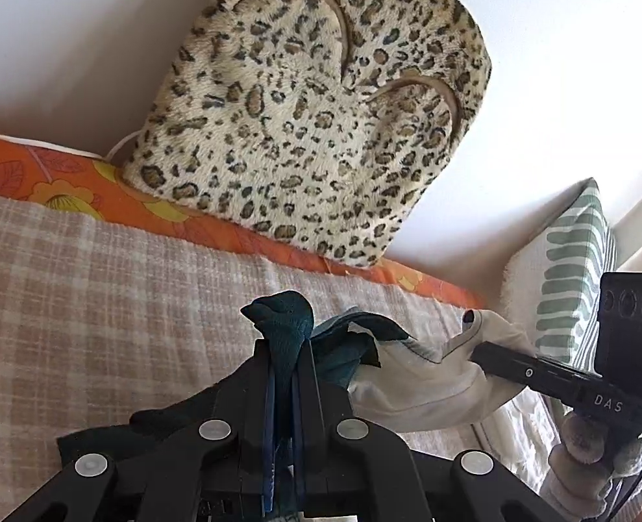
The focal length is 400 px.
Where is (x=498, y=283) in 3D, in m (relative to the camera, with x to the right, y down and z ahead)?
(0.464, 0.059, 0.971)

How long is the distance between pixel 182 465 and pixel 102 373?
0.209 meters

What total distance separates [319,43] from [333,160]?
137 millimetres

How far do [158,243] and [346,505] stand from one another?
336mm

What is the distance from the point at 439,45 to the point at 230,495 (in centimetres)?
44.2

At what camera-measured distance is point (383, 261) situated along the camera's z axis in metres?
0.623

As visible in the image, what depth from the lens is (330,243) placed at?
50.7cm

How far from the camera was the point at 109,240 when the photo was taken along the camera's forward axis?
1.040 ft

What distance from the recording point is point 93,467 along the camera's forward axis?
6.3 centimetres

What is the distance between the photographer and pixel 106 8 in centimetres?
28.1

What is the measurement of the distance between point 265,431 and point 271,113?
34.1 cm

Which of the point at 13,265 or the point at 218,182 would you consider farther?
the point at 218,182

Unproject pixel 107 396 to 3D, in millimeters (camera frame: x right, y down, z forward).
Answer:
(-137, 90, 225)

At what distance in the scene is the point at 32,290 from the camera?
0.760 feet

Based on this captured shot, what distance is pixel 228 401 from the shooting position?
8.9 cm

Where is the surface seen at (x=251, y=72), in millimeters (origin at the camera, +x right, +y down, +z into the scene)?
(-60, -170, 329)

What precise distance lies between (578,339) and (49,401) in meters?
1.059

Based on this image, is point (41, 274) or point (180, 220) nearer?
point (41, 274)

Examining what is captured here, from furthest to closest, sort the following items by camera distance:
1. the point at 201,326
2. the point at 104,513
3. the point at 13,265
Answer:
the point at 201,326
the point at 13,265
the point at 104,513

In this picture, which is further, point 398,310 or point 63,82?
point 398,310

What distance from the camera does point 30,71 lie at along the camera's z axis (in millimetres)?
297

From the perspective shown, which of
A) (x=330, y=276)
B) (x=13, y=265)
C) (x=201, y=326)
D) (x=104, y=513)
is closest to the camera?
(x=104, y=513)

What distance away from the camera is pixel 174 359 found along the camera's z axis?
0.286 meters
